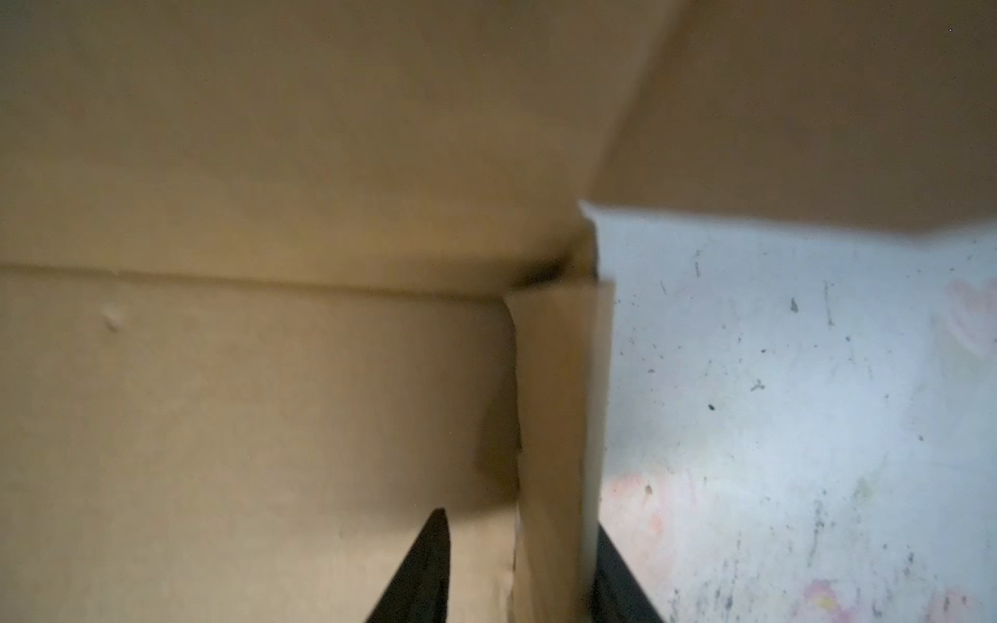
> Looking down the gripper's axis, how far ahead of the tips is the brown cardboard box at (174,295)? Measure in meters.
0.037 m
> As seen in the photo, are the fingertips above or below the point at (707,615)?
above
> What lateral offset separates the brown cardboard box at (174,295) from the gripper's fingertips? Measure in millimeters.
98 mm to the left
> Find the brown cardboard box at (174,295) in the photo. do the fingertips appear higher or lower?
lower
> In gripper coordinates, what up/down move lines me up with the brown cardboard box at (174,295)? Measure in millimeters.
48 mm up
